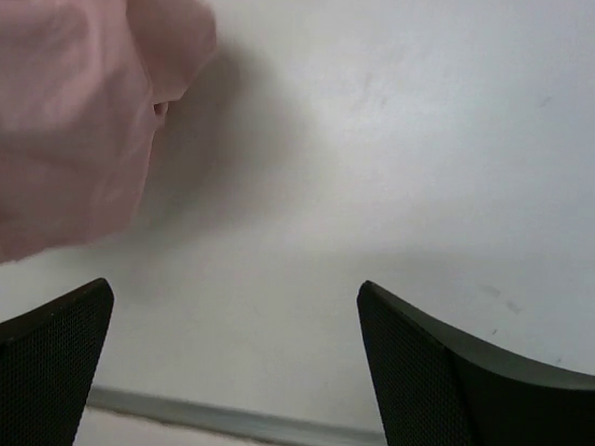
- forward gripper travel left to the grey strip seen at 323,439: 3 cm
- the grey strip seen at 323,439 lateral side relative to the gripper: right
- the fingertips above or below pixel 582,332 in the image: above
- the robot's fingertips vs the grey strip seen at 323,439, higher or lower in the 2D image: higher
